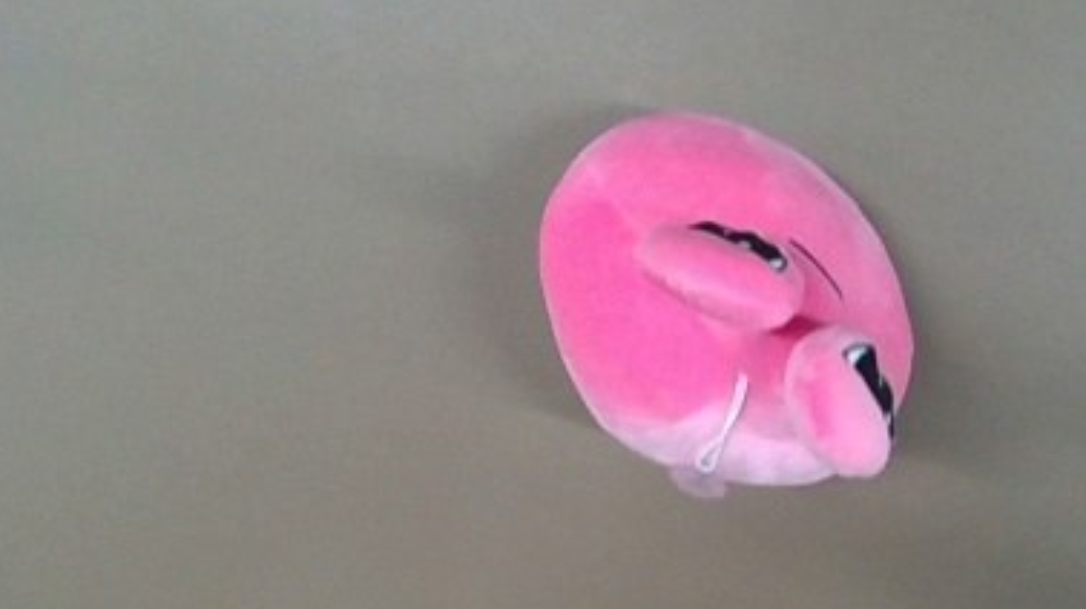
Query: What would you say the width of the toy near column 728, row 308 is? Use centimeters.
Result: 15.0 cm
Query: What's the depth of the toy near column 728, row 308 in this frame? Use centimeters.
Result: 39.4 cm
